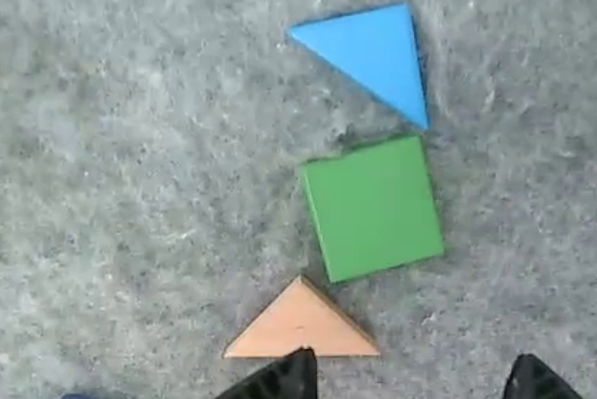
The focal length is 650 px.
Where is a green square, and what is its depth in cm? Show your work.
Position in the image: (372, 208)
Edge pixels: (358, 149), (389, 266)
Span in pixels = √((389 - 358)² + (266 - 149)²) = 121 px
Actual span ≈ 3.7 cm
Depth = focal length × actual span / span in pixels = 650 × 3.7 / 121 = 19.9 cm
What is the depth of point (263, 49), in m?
0.185
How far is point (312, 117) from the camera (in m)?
0.191
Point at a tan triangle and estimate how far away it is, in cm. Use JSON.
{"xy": [304, 326], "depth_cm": 20.3}
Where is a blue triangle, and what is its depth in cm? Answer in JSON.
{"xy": [372, 52], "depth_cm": 18.2}
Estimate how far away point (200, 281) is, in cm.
20.2
